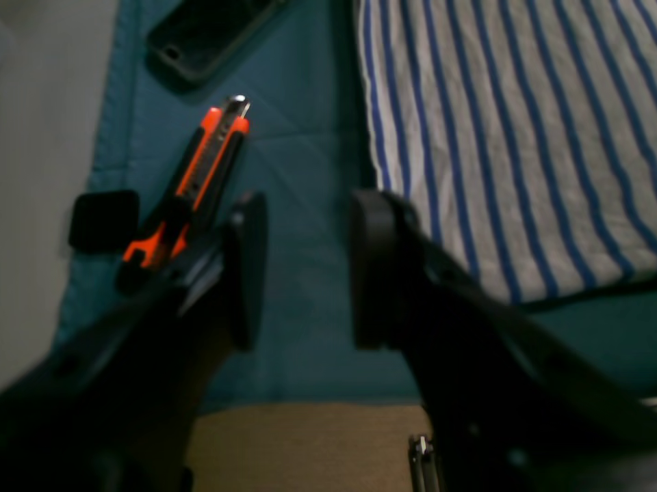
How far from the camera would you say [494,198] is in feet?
0.75

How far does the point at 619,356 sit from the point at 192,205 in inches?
10.32

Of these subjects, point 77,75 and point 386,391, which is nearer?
point 386,391

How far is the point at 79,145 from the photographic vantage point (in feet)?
0.99

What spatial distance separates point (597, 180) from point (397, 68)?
0.15m

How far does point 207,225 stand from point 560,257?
0.709 ft

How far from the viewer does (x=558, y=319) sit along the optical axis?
0.675 ft

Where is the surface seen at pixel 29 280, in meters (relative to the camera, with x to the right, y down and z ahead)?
(-0.225, 0.026, 0.272)

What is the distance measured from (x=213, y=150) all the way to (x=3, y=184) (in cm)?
20.0

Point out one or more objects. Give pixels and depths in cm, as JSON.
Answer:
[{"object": "dark phone", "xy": [210, 27], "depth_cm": 30.3}, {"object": "tablecloth", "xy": [300, 150], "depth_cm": 26.4}]

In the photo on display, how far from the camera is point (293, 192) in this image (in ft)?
0.84

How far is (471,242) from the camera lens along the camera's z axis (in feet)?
0.73

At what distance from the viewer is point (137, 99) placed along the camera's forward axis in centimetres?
30.4

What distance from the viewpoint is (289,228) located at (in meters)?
0.25

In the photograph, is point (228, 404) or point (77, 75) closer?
point (228, 404)

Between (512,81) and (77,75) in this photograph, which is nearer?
(512,81)

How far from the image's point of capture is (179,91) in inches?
11.76

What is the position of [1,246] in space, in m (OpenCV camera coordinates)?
(-0.259, 0.000, 0.286)
